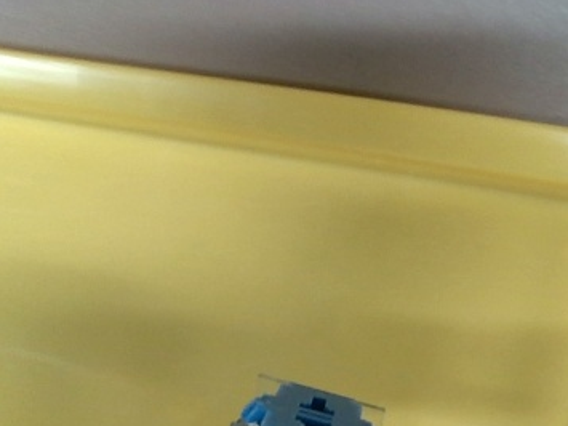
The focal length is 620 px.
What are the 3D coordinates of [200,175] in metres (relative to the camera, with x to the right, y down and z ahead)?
(-0.029, -0.013, 0.223)

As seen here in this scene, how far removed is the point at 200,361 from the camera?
0.789ft

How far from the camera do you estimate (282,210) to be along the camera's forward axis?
217 millimetres

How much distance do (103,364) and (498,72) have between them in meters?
0.186

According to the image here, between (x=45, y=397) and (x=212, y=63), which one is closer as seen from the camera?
(x=212, y=63)

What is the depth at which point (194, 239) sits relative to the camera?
0.751 ft

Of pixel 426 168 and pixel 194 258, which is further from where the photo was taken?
pixel 194 258

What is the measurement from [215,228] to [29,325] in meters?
0.096

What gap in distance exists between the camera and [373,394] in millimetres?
223

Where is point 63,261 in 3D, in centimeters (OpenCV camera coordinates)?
(-8.5, 2.0, 24.7)

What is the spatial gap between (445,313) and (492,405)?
0.039 meters

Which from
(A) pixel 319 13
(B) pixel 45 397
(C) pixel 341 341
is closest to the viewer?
(A) pixel 319 13

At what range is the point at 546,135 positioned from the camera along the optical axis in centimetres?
16.8

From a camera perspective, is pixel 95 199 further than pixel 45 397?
No

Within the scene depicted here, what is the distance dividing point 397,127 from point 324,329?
0.082 m

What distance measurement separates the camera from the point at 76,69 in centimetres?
20.4

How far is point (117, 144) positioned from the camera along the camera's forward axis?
229mm

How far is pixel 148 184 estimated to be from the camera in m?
0.229

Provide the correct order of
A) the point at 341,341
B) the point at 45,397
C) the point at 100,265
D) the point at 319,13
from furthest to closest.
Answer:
the point at 45,397, the point at 100,265, the point at 341,341, the point at 319,13

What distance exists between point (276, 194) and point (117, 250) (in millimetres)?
67

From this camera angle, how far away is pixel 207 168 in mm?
221

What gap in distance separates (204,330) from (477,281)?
104 mm

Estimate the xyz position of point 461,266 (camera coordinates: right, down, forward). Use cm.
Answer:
(6.0, 1.8, 20.3)
